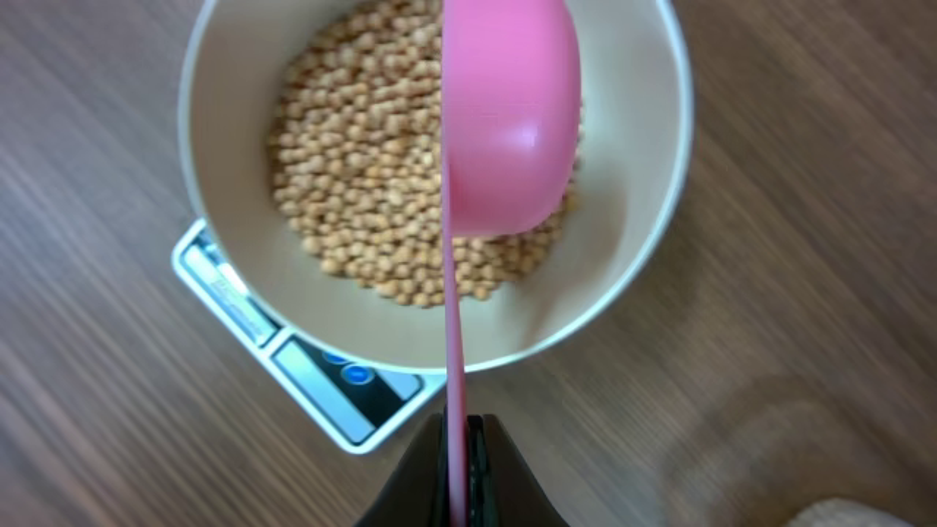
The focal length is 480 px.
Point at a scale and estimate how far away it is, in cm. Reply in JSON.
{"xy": [356, 397], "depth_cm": 24.7}
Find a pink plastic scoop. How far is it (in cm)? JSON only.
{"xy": [513, 95], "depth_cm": 12.2}
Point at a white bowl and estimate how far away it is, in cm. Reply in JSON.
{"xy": [252, 34], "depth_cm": 17.4}
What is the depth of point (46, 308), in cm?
27.7
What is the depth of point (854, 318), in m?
0.244
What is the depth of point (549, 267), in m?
0.203
